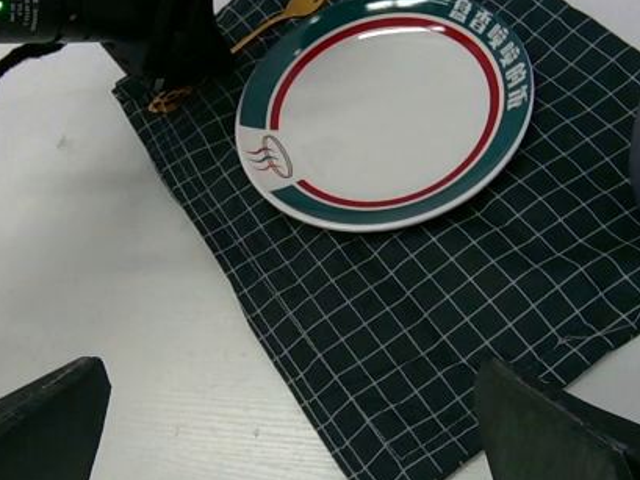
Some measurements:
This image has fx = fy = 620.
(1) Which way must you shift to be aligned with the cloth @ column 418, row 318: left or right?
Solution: Right
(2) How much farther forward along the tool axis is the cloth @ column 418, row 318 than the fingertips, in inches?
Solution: Approximately 5.6 in
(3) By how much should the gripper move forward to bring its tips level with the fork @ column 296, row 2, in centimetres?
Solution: Approximately 41.4 cm
